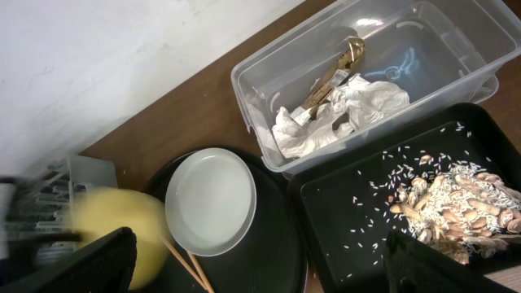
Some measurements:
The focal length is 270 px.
jaw tip to the black tray near (322, 188) distance: 32.8 cm.
